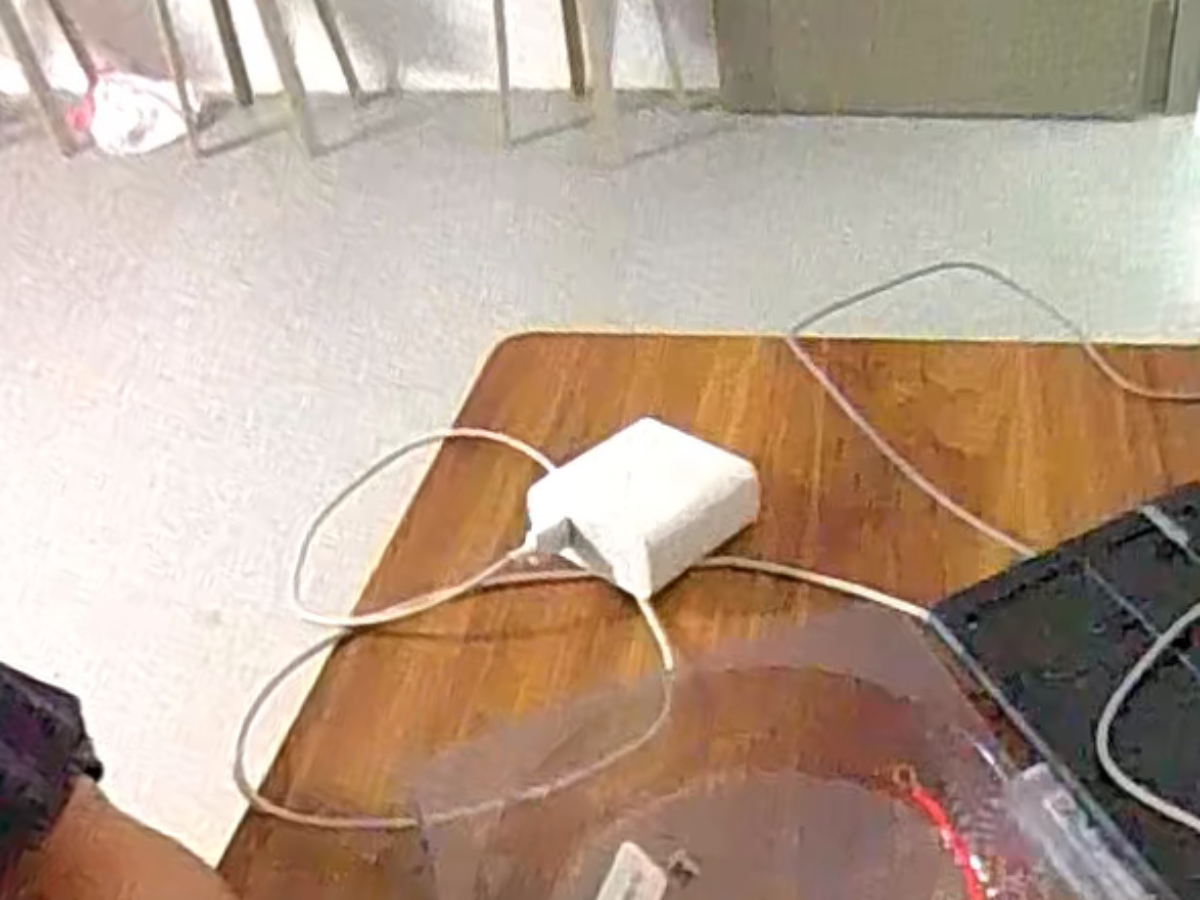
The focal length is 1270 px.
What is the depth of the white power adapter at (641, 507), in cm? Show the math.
Opposite edges: (527, 541), (759, 482)
True size ≈ 9.4 cm
Size in pixels = √((759 − 527)² + (541 − 482)²) = 239 px
Distance from the camera = focal length × true size / size in pixels = 1270 × 9.4 / 239 = 49.9 cm
